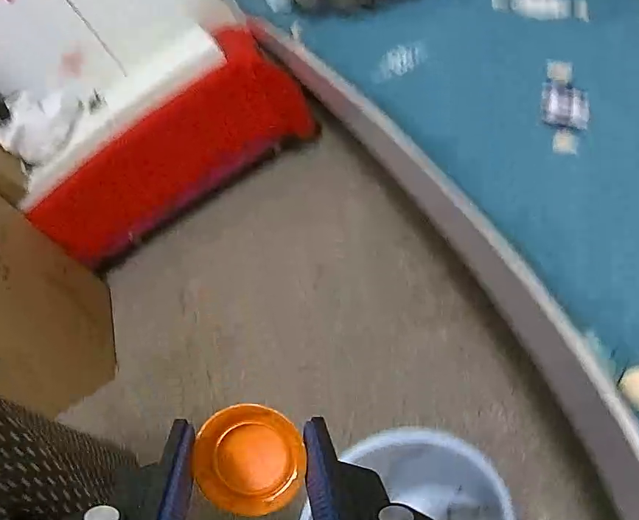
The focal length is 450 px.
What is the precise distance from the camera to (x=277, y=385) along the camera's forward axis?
2.944 feet

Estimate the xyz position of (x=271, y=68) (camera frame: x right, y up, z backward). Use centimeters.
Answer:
(-10.7, 49.3, -108.9)

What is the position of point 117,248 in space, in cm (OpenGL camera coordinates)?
(-59.0, 4.3, -124.8)

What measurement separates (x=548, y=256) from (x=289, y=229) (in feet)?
2.693

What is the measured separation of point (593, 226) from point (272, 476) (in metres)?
0.386

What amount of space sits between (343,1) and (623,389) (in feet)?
2.410

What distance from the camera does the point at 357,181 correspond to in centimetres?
115.3

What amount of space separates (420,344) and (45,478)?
27.60 inches

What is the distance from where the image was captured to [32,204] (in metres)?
1.050

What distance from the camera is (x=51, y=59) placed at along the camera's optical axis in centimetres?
112.4

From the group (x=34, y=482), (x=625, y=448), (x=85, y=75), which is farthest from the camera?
(x=85, y=75)

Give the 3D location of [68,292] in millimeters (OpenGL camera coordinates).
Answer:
(-649, -72, -1050)

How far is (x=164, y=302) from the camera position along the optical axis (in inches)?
45.62

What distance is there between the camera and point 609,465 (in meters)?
0.338

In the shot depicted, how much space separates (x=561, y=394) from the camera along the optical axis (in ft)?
1.384

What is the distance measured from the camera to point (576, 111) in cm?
45.7

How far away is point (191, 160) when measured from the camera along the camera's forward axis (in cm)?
117.2

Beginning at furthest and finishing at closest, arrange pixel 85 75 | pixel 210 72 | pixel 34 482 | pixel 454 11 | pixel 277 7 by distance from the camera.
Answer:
pixel 85 75, pixel 210 72, pixel 277 7, pixel 454 11, pixel 34 482

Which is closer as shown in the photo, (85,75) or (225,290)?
(225,290)

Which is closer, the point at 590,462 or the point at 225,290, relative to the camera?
the point at 590,462

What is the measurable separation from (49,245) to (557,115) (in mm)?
1189

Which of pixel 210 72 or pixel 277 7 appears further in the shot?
pixel 210 72

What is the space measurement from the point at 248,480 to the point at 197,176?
1183 mm
